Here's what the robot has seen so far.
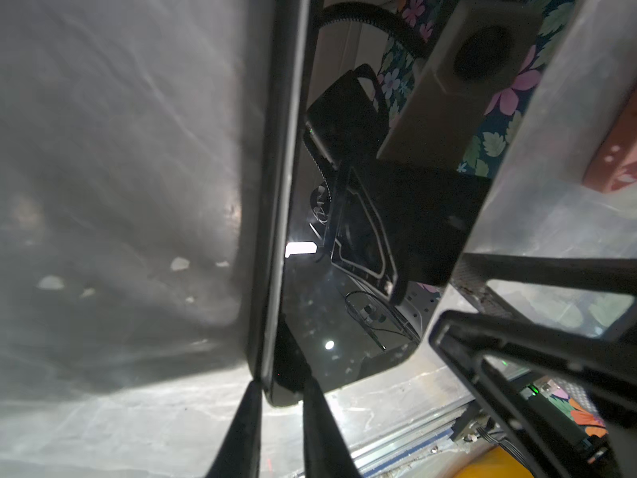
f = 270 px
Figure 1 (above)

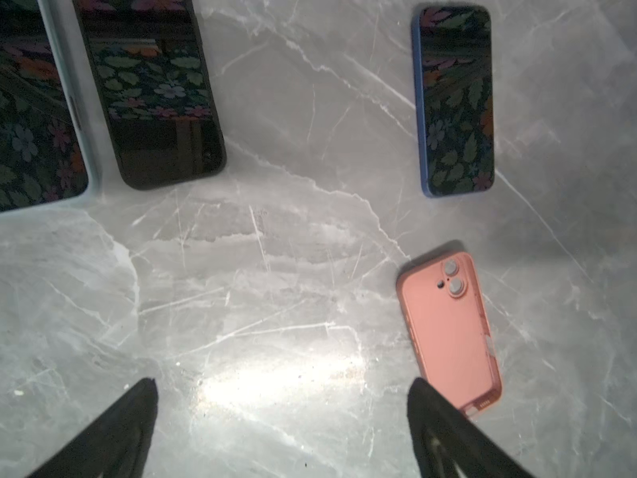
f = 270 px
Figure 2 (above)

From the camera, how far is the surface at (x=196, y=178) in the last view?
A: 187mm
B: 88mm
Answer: A: 187mm
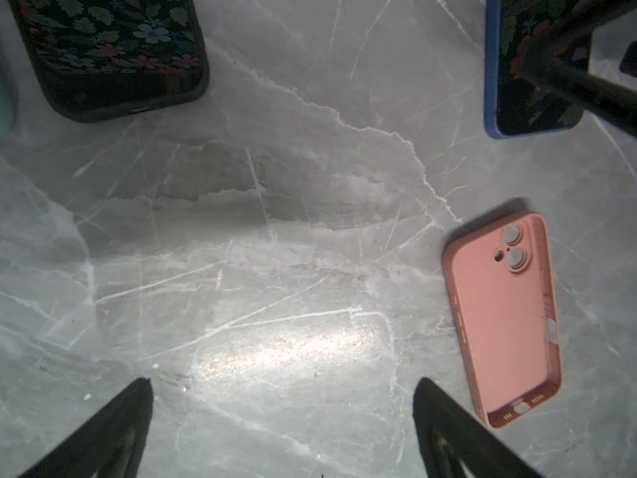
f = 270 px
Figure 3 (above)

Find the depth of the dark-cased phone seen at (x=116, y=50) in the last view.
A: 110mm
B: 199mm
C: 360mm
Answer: A: 110mm
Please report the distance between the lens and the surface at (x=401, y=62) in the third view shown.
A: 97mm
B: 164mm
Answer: B: 164mm
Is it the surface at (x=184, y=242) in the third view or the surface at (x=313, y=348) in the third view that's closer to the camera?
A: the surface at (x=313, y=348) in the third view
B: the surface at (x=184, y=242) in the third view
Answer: B: the surface at (x=184, y=242) in the third view
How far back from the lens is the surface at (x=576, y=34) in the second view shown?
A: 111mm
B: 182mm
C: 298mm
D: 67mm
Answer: C: 298mm
